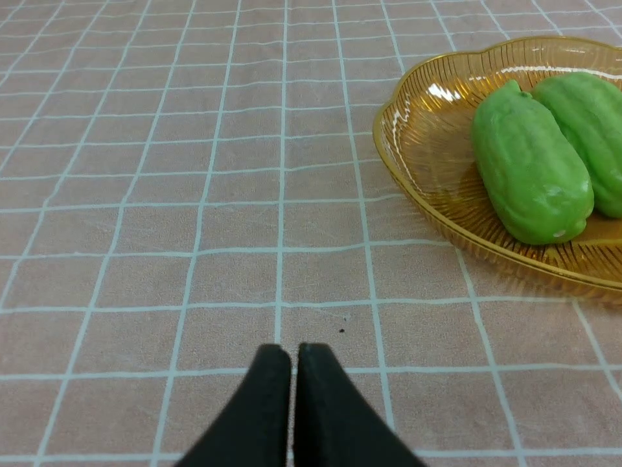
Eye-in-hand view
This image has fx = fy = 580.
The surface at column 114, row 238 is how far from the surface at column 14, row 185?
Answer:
Best guess: 94 mm.
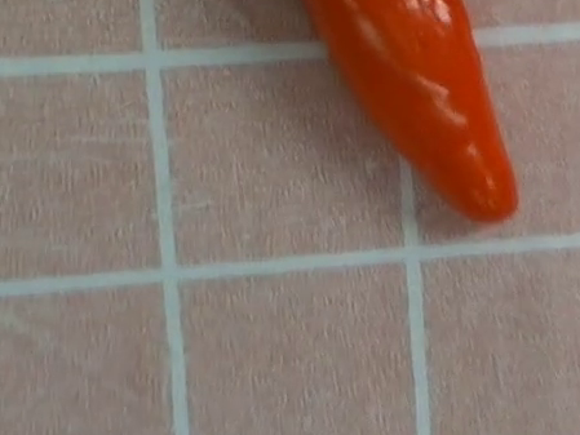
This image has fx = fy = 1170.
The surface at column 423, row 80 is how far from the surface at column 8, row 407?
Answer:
Best guess: 103 mm.
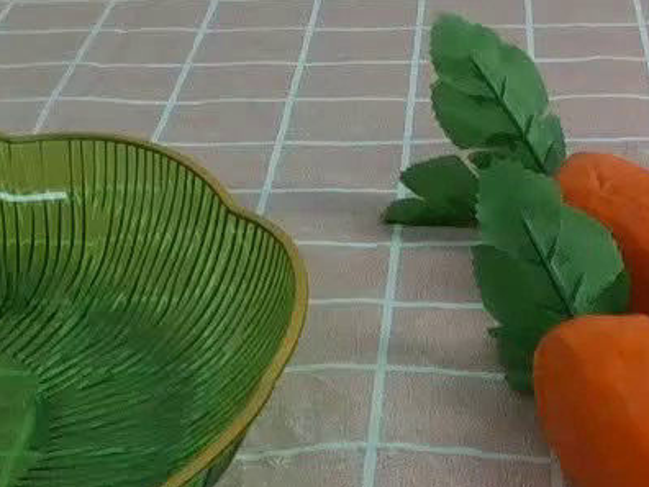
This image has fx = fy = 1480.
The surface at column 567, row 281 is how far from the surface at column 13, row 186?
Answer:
Best guess: 185 mm.
